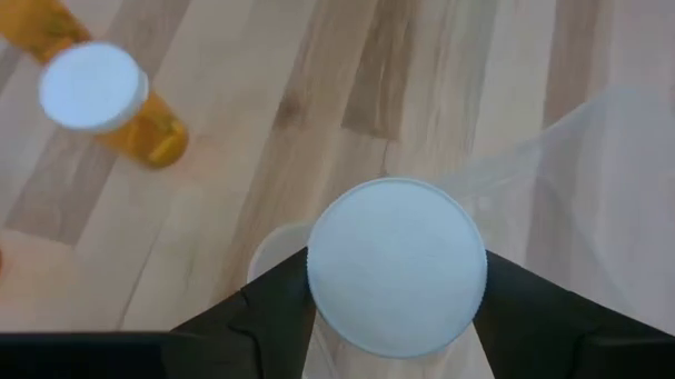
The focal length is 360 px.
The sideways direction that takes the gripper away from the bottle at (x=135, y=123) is right.
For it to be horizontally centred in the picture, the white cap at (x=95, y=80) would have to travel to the right.
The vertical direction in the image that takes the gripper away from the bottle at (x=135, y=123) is down.
